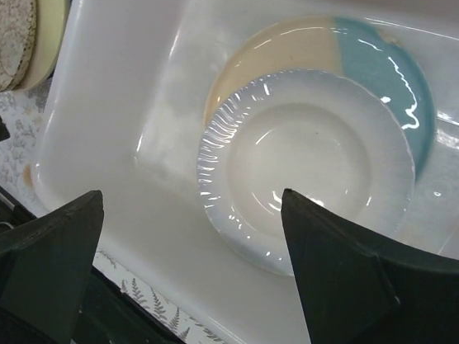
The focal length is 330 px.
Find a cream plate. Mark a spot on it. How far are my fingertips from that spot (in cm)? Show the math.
Where the fingertips would meet: at (192, 198), depth: about 14.9 cm
Cream plate: at (305, 131), depth: about 30.4 cm
Ahead = object depth - fingertip depth = 30.4 - 14.9 = 15.5 cm
Right of the fingertips: about 10.5 cm
Down from the fingertips: about -4.2 cm
Total distance = sqrt(ahead^2 + right^2 + down^2) = sqrt(15.5^2 + 10.5^2 + (-4.2)^2) = 19.2 cm
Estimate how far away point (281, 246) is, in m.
0.30
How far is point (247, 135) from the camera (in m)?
0.31
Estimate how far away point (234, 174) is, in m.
0.32
